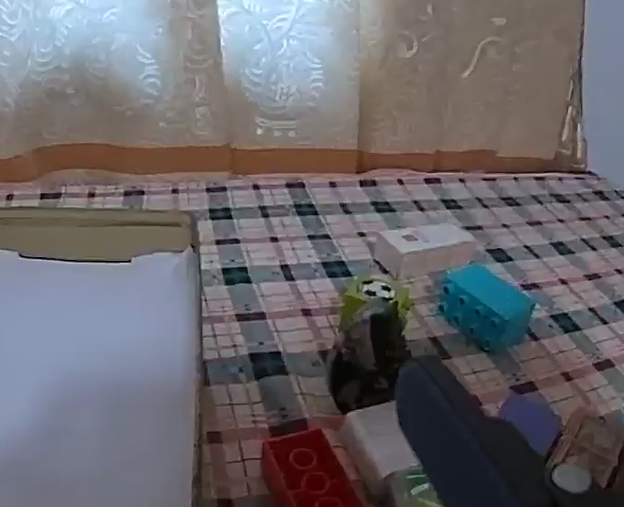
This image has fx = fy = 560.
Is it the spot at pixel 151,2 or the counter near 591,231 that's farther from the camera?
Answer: The counter near 591,231.
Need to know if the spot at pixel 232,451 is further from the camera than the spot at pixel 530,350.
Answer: No.
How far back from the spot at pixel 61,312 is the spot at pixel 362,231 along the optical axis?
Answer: 17.6 cm.
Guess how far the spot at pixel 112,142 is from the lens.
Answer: 56.3 cm.
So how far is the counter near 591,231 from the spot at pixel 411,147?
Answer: 24.1 cm.
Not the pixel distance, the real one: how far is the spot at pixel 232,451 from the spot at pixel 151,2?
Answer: 41.3 cm.
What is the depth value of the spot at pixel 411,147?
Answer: 66.3 cm.
